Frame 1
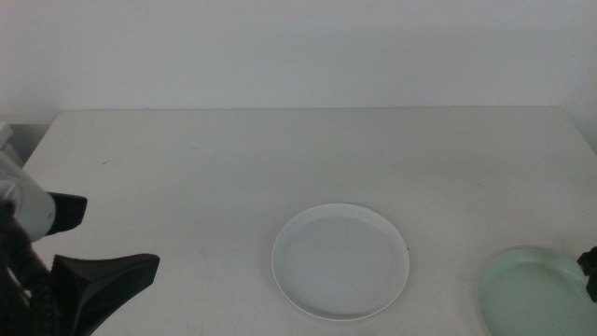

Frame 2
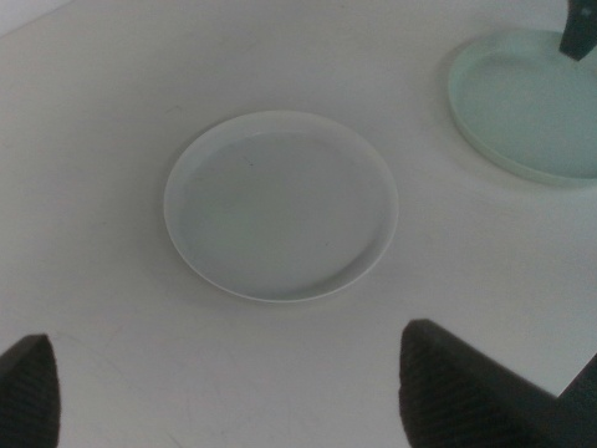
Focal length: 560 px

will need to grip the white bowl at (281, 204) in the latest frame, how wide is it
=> 19.1 centimetres
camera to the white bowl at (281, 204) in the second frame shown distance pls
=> 46.9 centimetres
